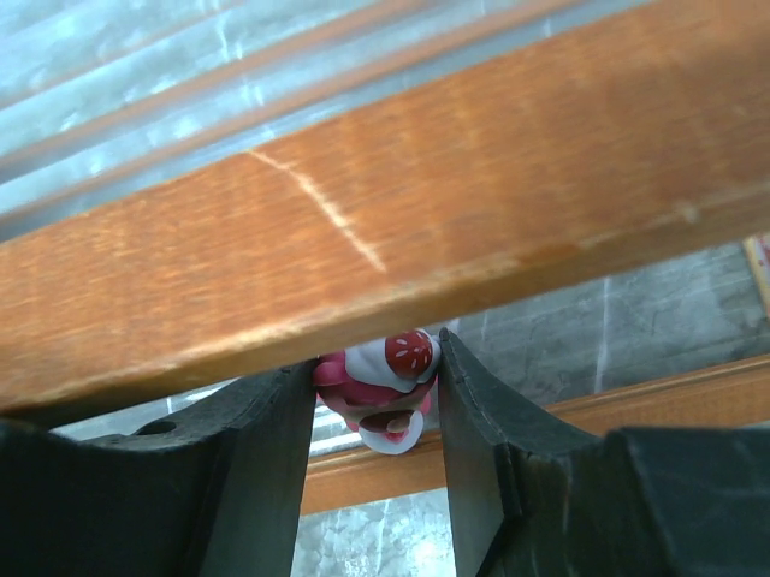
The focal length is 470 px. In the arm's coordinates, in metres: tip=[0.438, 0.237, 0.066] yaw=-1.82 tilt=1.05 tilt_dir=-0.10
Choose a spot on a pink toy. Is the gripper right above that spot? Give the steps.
Pink toy: at (378, 381)
Going straight down, the gripper lands at: (377, 344)
Gap right in the picture ≈ 0.005 m
Gap up in the picture ≈ -0.010 m
Picture right, in the arm's axes = (cos(yaw), sin(yaw)) = (cos(-1.82), sin(-1.82)) = (-0.247, -0.969)
Picture up, in the arm's axes = (-sin(yaw), cos(yaw)) = (0.969, -0.247)
Move = gap right × picture right + gap up × picture up = 0.005 × (-0.247, -0.969) + (-0.010) × (0.969, -0.247) = (-0.011, -0.002) m
Target = tip + move = (0.438, 0.237) + (-0.011, -0.002) = (0.427, 0.235) m
Length of the move = √((-0.011)² + (-0.002)²) = 0.011 m
Lined up (within 0.02 m)? 0.011 < 0.02, so yes
